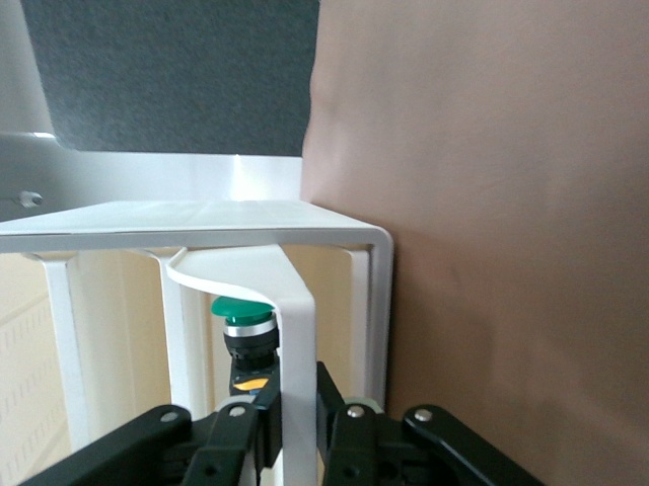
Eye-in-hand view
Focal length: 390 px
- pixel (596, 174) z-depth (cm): 12.7
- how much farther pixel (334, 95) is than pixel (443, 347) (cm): 24.8
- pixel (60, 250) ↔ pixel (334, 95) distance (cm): 34.6
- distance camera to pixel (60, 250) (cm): 23.5
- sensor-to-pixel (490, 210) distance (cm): 18.2
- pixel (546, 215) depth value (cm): 14.9
